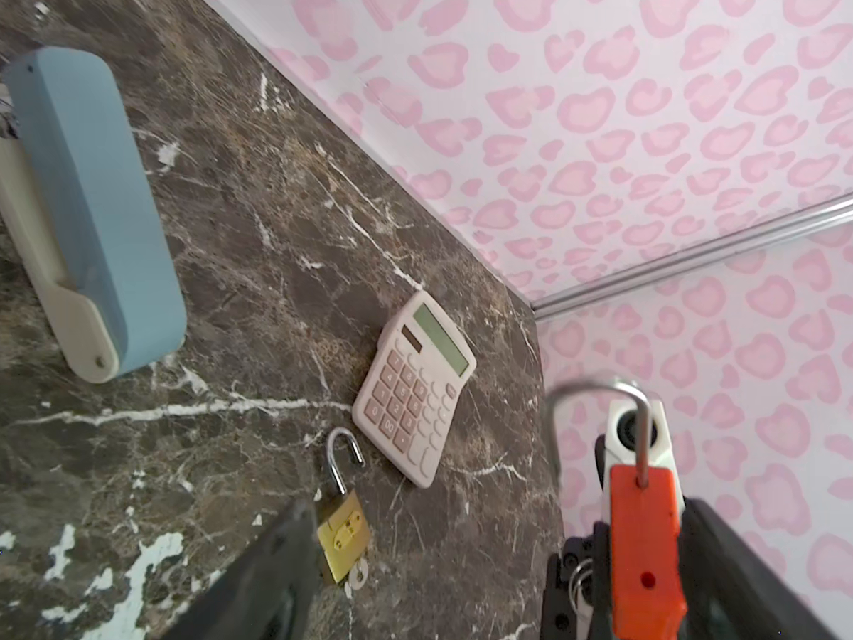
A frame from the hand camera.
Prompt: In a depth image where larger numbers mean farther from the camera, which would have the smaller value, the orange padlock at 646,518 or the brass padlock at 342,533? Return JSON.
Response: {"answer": "the orange padlock"}

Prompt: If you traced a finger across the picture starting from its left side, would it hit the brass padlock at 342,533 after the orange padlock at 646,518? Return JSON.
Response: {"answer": "no"}

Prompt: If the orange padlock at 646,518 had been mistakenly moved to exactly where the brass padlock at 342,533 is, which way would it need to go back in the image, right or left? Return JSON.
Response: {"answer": "right"}

